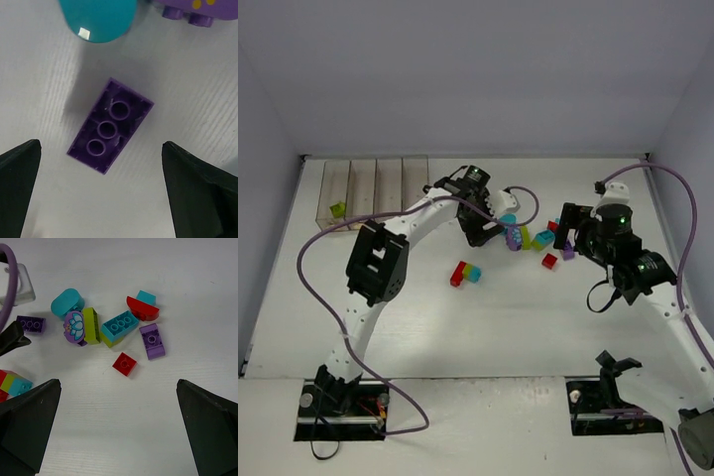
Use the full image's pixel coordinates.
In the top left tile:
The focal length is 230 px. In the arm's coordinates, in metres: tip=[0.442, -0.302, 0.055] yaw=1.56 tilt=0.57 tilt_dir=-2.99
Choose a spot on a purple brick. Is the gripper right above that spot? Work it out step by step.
Purple brick: pixel (110, 126)
Going straight down, the gripper lands at: (100, 141)
Gap right in the image ≈ 0.007 m
Gap up in the image ≈ 0.012 m
Image right, in the arm's axes = (cos(yaw), sin(yaw)) = (cos(1.56), sin(1.56)) = (0.011, 1.000)
Image up, in the arm's axes = (-sin(yaw), cos(yaw)) = (-1.000, 0.011)
Move = gap right × image right + gap up × image up = 0.007 × (0.011, 1.000) + 0.012 × (-1.000, 0.011) = (-0.012, 0.007) m
New position = tip + move = (0.442, -0.302) + (-0.012, 0.007) = (0.430, -0.295) m
Distance to move = √((-0.012)² + 0.007²) = 0.014 m
Lined up (within 0.02 m)? 0.014 < 0.02, so yes
